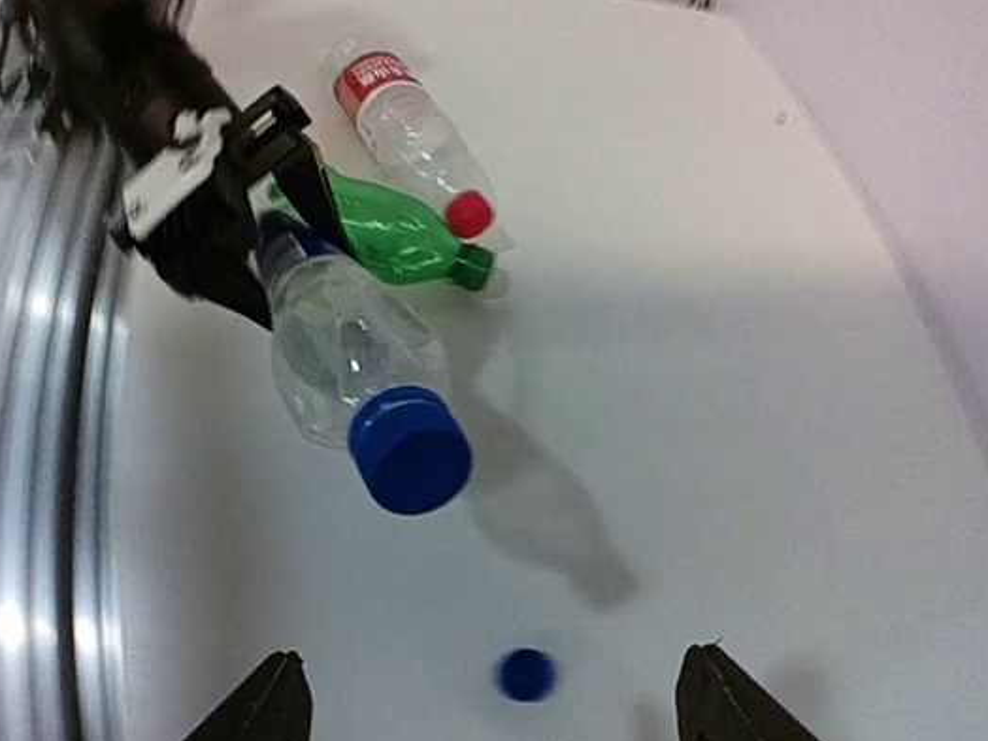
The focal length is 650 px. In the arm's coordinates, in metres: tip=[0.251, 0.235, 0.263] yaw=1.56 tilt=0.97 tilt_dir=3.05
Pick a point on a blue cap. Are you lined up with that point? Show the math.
Blue cap: at (410, 447)
Where the gripper would land if it went straight down: (438, 698)
Error right in the image ≈ -0.015 m
Error up in the image ≈ 0.060 m
Image right, in the arm's axes = (cos(yaw), sin(yaw)) = (cos(1.56), sin(1.56)) = (0.011, 1.000)
Image up, in the arm's axes = (-sin(yaw), cos(yaw)) = (-1.000, 0.011)
Move = error right * image right + error up * image up = -0.015 * (0.011, 1.000) + 0.060 * (-1.000, 0.011) = (-0.060, -0.014) m
Goal = tip + move = (0.251, 0.235) + (-0.060, -0.014) = (0.191, 0.221) m
Distance to move = sqrt((-0.060)^2 + (-0.014)^2) = 0.062 m
Lined up (within 0.02 m)? 0.062 >= 0.02, so no
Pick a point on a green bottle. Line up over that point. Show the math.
Green bottle: at (404, 244)
Where the gripper would land if it went straight down: (438, 698)
Error right in the image ≈ -0.027 m
Error up in the image ≈ 0.274 m
Image right, in the arm's axes = (cos(yaw), sin(yaw)) = (cos(1.56), sin(1.56)) = (0.011, 1.000)
Image up, in the arm's axes = (-sin(yaw), cos(yaw)) = (-1.000, 0.011)
Move = error right * image right + error up * image up = -0.027 * (0.011, 1.000) + 0.274 * (-1.000, 0.011) = (-0.274, -0.024) m
Goal = tip + move = (0.251, 0.235) + (-0.274, -0.024) = (-0.023, 0.211) m
Distance to move = sqrt((-0.274)^2 + (-0.024)^2) = 0.275 m
Lined up before the move (within 0.02 m)? 0.275 >= 0.02, so no
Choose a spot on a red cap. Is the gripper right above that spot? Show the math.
Red cap: at (468, 215)
Where the gripper would land if it went straight down: (438, 698)
Error right in the image ≈ 0.015 m
Error up in the image ≈ 0.301 m
Image right, in the arm's axes = (cos(yaw), sin(yaw)) = (cos(1.56), sin(1.56)) = (0.011, 1.000)
Image up, in the arm's axes = (-sin(yaw), cos(yaw)) = (-1.000, 0.011)
Move = error right * image right + error up * image up = 0.015 * (0.011, 1.000) + 0.301 * (-1.000, 0.011) = (-0.301, 0.018) m
Goal = tip + move = (0.251, 0.235) + (-0.301, 0.018) = (-0.050, 0.253) m
Distance to move = sqrt((-0.301)^2 + 0.018^2) = 0.302 m
Lined up (within 0.02 m)? 0.302 >= 0.02, so no
